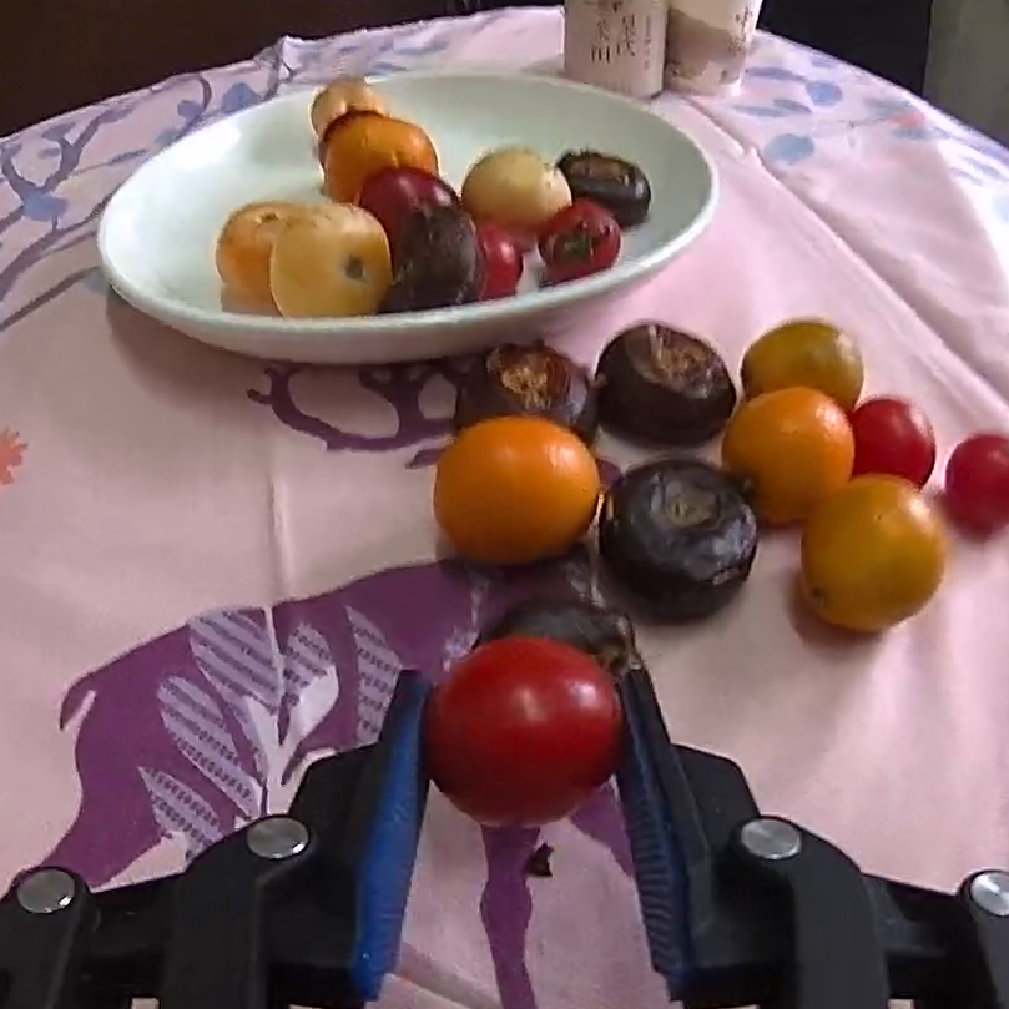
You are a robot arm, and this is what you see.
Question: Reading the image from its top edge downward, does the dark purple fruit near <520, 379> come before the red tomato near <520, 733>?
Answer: yes

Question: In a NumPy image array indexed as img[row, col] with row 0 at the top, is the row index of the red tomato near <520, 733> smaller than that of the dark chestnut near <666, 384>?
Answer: no

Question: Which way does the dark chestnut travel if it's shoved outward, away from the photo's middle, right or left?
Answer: right

